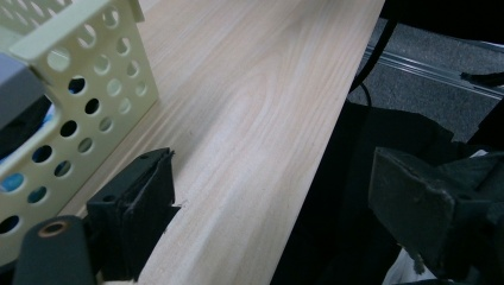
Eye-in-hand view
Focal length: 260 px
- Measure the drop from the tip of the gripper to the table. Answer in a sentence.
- The drop is 3.7 cm.
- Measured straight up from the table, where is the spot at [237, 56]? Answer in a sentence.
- It's 0.0 cm up.
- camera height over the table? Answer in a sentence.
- The camera is at 13.7 cm.
